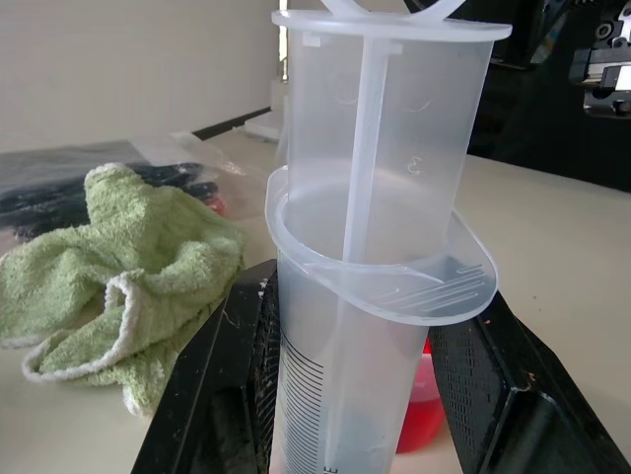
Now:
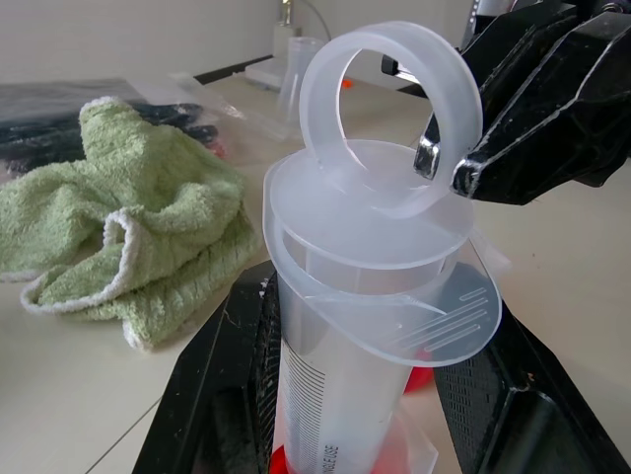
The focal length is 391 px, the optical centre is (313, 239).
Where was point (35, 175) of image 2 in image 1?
[41, 241]
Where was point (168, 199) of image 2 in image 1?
[168, 258]
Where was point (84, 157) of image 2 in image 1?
[88, 221]
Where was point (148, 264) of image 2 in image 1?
[148, 327]
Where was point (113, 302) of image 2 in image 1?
[113, 368]
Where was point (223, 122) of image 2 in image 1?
[222, 179]
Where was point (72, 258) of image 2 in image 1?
[75, 321]
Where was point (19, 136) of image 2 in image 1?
[27, 203]
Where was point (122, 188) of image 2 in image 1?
[124, 250]
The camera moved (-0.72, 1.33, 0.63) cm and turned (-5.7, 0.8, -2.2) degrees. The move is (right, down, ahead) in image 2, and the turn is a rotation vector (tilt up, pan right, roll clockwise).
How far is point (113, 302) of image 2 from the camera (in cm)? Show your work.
In image 1: (113, 368)
Lens distortion: small
Without the rotation = (113, 368) rotated by (5.7, -0.8, 2.2) degrees = (107, 319)
Disparity in y = 319 − 302 = 17 px
Pixels from centre = 319 − 239 = 80 px
Depth = (focal length × move down − pixels from centre × move ahead) ÷ disparity = (391 × 1.33 − 80 × 0.63) ÷ 17 = (520.03 − 50.4) ÷ 17 = 469.63 ÷ 17 = 27.6 cm
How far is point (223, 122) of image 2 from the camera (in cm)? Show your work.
In image 1: (222, 179)
Lens distortion: small
Without the rotation = (222, 179) rotated by (5.7, -0.8, 2.2) degrees = (217, 134)
Disparity in y = 134 − 122 = 12 px
Pixels from centre = 134 − 239 = -105 px
Depth = (focal length × move down − pixels from centre × move ahead) ÷ disparity = (391 × 1.33 − (-105) × 0.63) ÷ 12 = (520.03 − (-66.15)) ÷ 12 = 586.18 ÷ 12 = 48.8 cm
